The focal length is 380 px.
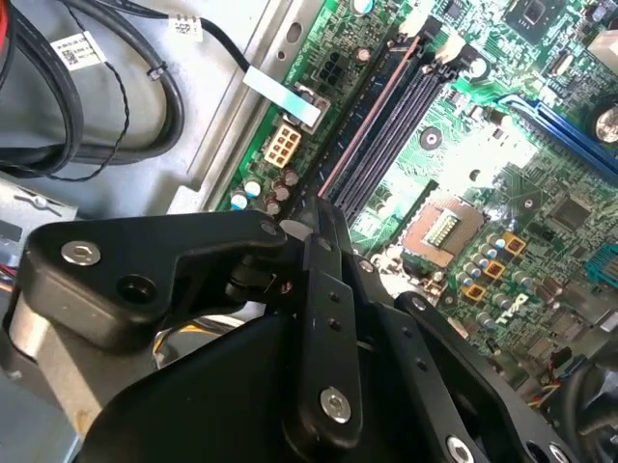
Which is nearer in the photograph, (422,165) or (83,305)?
(83,305)

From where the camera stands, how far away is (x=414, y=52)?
163 mm

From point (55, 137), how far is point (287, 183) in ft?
0.382

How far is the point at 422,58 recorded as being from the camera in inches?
6.78

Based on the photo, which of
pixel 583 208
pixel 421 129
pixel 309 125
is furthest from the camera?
pixel 583 208

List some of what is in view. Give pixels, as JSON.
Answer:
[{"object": "ram", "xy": [372, 120]}]

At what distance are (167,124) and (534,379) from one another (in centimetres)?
26.7

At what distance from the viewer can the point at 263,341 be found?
0.080 meters

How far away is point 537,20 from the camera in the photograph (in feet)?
0.586

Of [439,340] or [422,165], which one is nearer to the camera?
[439,340]

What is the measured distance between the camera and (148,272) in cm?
7.2

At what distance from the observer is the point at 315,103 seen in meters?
0.174

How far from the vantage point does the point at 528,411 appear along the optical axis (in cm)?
8.8

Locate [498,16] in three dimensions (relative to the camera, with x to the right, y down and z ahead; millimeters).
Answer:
(89, -100, 176)

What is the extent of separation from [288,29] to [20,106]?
0.429 ft

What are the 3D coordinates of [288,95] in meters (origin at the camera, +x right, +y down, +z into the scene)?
(-0.009, -0.058, 0.163)

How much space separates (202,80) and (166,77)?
1.8 centimetres

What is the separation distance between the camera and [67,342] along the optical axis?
6.3 cm
